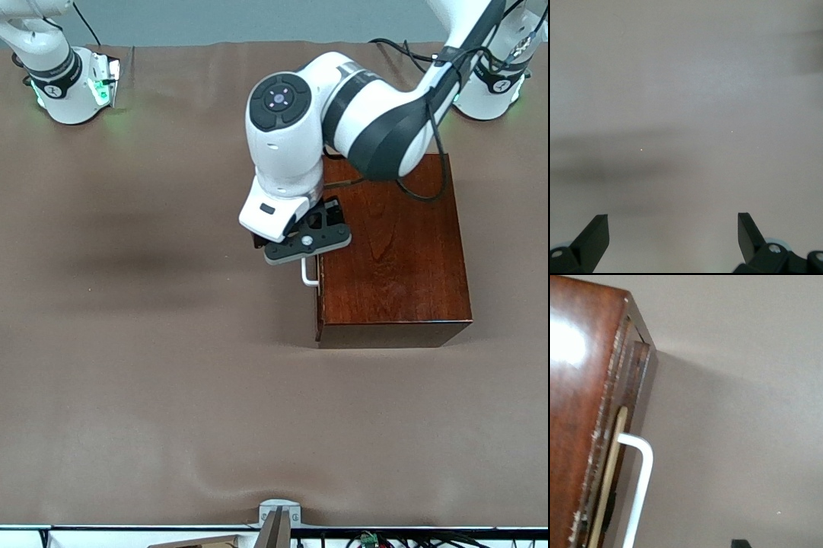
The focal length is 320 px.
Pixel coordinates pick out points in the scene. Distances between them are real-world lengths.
The segment joining the point at (x=760, y=306) and the point at (x=750, y=336) has a length of 1.4 inches.
In the real scene, the handle near (x=634, y=505) and the point at (x=626, y=361) are separated by 4.4 inches, point to point.
The z-distance from the camera to the handle near (x=634, y=505) is 9.8 inches.
Checking the point at (x=626, y=361) against the point at (x=739, y=398), the farther from the camera turns out to be the point at (x=739, y=398).
